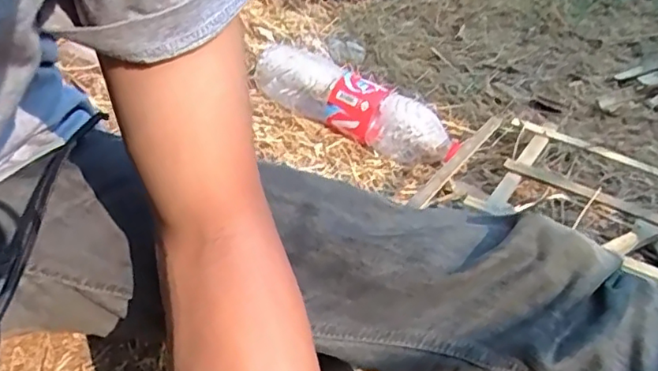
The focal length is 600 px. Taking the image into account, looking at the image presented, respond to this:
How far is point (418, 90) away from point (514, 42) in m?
0.43

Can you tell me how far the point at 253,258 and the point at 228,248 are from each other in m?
0.02

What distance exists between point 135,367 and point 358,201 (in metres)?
0.26

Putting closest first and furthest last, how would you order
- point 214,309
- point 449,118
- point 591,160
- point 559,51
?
point 214,309
point 591,160
point 449,118
point 559,51

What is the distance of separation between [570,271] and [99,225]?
0.30 metres

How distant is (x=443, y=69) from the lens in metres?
1.13

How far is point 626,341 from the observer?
1.249 ft

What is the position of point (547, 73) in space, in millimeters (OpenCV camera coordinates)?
(423, -216, 1167)

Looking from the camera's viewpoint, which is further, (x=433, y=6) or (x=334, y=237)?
(x=433, y=6)

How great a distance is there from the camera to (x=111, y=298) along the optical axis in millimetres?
398

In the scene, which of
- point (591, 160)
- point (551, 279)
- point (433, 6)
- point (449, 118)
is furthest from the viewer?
point (433, 6)

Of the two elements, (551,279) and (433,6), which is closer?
(551,279)

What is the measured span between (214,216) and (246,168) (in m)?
0.03

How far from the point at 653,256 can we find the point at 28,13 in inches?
27.13

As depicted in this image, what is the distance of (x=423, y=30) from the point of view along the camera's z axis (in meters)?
1.37

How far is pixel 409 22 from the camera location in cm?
143.3

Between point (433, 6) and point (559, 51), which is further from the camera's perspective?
point (433, 6)

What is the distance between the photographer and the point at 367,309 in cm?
38.0

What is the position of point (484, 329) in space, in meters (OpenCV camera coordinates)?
(0.097, 0.090, 0.376)

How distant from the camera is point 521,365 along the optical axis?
14.36 inches

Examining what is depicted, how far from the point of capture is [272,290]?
31.6 cm

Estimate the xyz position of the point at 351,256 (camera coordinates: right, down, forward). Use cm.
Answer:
(1.4, 4.5, 38.1)

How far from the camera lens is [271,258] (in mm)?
328
